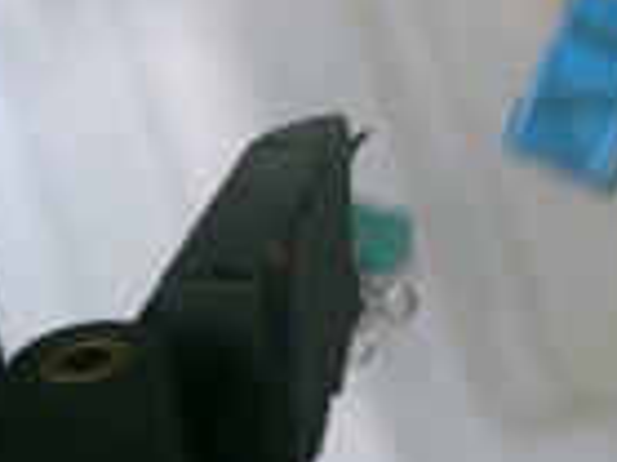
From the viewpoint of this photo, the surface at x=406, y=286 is 17 inches away.
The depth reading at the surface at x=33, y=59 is 18 inches.
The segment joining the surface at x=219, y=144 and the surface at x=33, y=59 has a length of 4 inches.
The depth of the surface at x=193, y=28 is 17 inches.
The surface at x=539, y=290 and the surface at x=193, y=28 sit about 8 inches from each other.
